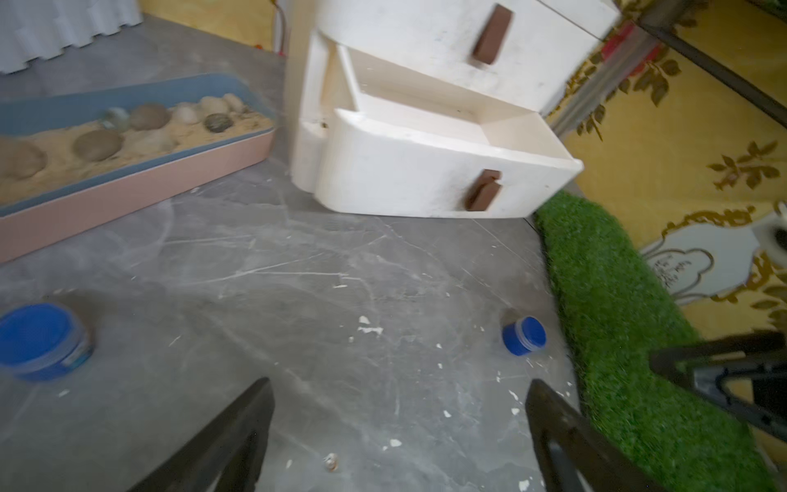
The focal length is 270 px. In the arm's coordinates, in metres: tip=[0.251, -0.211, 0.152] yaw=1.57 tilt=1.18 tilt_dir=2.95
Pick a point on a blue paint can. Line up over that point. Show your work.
Blue paint can: pixel (523, 333)
Where the gripper would land: (311, 435)
Gap right in the picture ≈ 0.203 m
Gap up in the picture ≈ 0.088 m
Picture right, in the arm's axes = (cos(yaw), sin(yaw)) = (cos(1.57), sin(1.57)) = (0.001, 1.000)
Picture up, in the arm's axes = (-sin(yaw), cos(yaw)) = (-1.000, 0.001)
Move = gap right × picture right + gap up × picture up = 0.203 × (0.001, 1.000) + 0.088 × (-1.000, 0.001) = (-0.088, 0.203) m
Goal = tip + move = (0.251, -0.211) + (-0.088, 0.203) = (0.163, -0.008) m
Distance to move = √((-0.088)² + 0.203²) = 0.221 m
Already lined up (within 0.02 m)? 0.221 ≥ 0.02, so no
